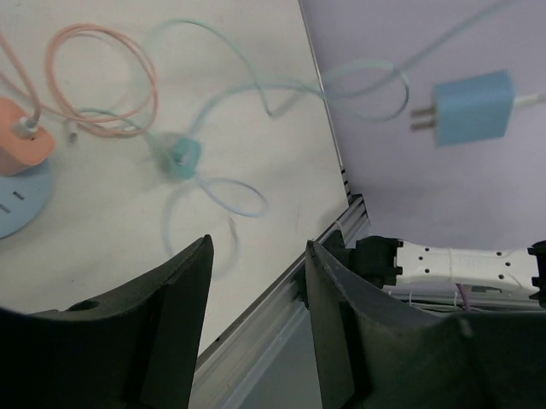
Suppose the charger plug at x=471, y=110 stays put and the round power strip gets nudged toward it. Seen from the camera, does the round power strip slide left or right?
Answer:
Right
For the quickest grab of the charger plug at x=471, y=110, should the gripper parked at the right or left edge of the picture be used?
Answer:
Right
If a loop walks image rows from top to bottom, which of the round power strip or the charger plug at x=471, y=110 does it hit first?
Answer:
The charger plug
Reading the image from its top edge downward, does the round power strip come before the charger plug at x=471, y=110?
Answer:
No
